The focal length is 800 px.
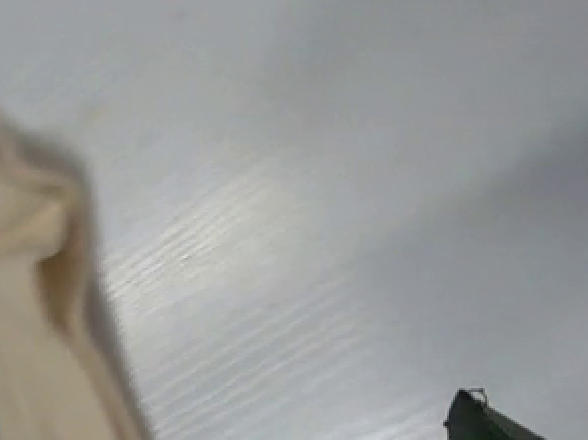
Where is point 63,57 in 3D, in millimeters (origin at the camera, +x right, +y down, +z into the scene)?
(-79, -55, 275)

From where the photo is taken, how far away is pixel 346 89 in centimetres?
25.5

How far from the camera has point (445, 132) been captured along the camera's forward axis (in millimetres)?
248

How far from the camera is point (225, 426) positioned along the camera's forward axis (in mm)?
277

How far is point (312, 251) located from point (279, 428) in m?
0.06

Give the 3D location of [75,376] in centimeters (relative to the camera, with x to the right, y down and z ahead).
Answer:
(-8.2, 5.9, 29.1)

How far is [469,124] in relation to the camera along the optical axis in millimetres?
246

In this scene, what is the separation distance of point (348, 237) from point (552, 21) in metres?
0.09

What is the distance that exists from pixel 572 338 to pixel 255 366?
103 mm

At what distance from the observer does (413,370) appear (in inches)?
10.13

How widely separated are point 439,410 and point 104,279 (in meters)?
0.13

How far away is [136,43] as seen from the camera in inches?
10.59

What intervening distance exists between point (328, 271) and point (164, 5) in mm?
102

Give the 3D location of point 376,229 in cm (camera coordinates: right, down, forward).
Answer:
(2.6, 0.3, 25.6)

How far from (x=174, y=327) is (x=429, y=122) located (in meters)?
0.11

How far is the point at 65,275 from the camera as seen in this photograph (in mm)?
282

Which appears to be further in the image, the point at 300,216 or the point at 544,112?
the point at 300,216

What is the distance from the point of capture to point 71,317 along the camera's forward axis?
285mm

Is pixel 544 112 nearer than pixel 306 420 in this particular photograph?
Yes

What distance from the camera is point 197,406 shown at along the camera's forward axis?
10.98 inches
